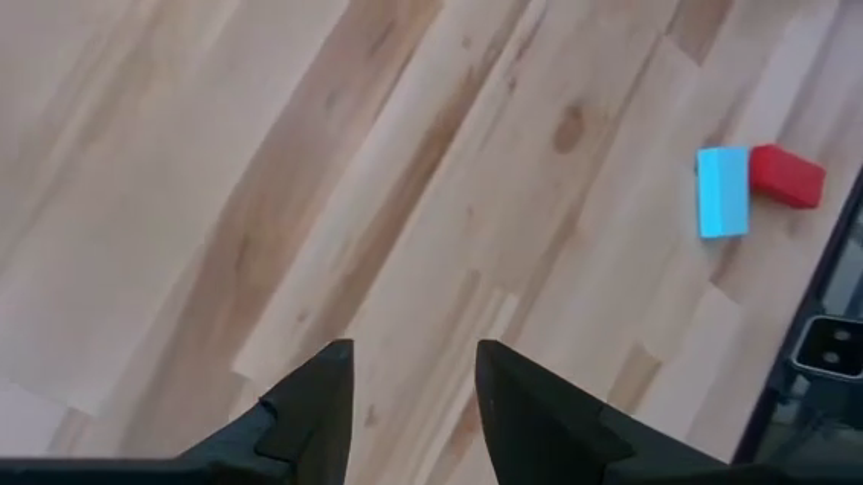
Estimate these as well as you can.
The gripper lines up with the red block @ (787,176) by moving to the right.
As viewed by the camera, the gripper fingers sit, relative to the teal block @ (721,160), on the left.
